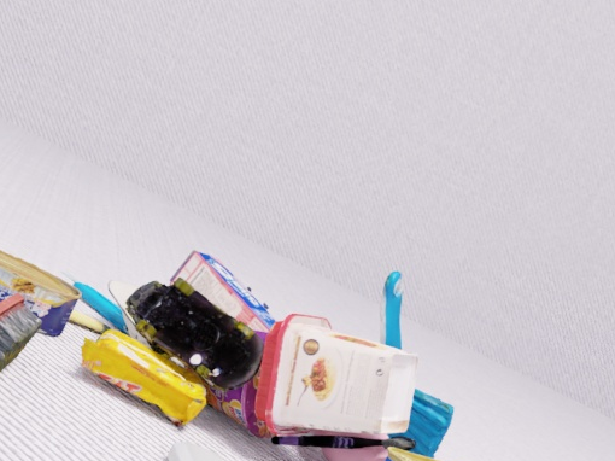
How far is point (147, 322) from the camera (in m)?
1.143
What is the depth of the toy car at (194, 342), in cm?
108.7
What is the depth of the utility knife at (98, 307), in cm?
133.1
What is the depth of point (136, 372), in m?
1.040
